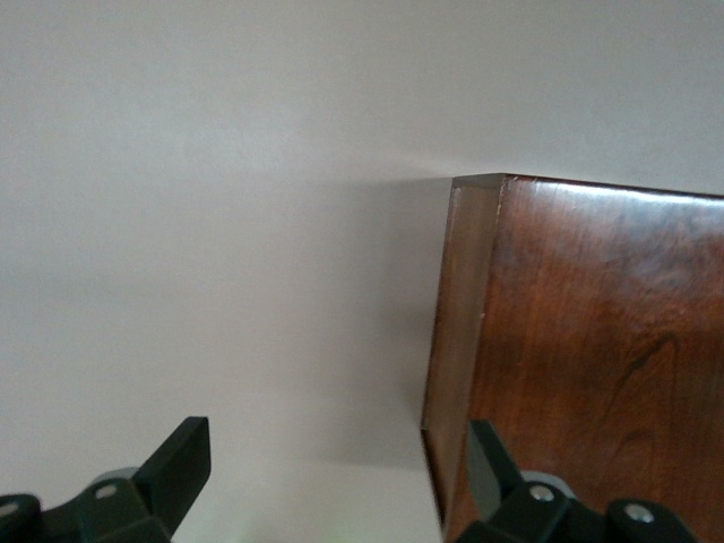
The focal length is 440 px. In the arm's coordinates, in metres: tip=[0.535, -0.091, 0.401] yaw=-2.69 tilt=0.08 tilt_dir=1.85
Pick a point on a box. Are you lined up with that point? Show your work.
Box: pixel (601, 339)
Where the gripper would land: (361, 272)
Error right in the image ≈ 0.202 m
Error up in the image ≈ -0.027 m
Image right, in the arm's axes = (cos(yaw), sin(yaw)) = (cos(-2.69), sin(-2.69)) = (-0.900, -0.436)
Image up, in the arm's axes = (-sin(yaw), cos(yaw)) = (0.436, -0.900)
Move = error right × image right + error up × image up = 0.202 × (-0.900, -0.436) + (-0.027) × (0.436, -0.900) = (-0.194, -0.064) m
Goal = tip + move = (0.535, -0.091) + (-0.194, -0.064) = (0.341, -0.155) m
Length of the move = √((-0.194)² + (-0.064)²) = 0.204 m
Lined up (within 0.02 m)? 0.204 ≥ 0.02, so no
